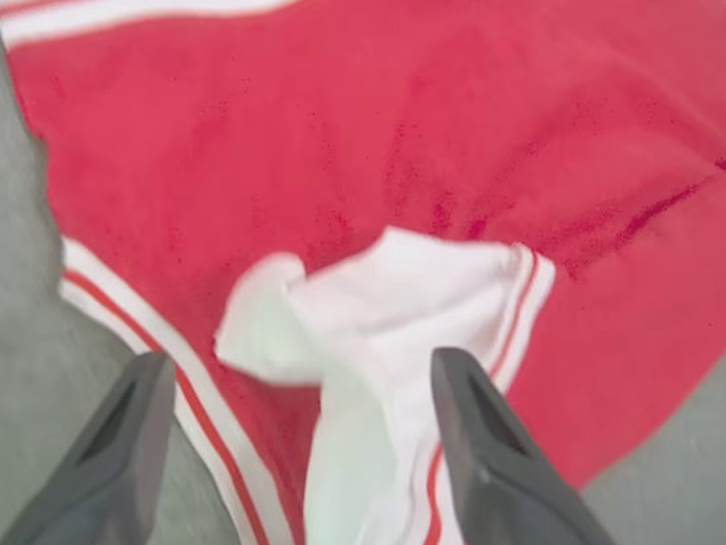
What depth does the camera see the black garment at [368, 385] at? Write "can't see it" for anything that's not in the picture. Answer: can't see it
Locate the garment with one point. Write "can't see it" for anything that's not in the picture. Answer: [397, 104]
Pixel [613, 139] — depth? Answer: 0.312 meters
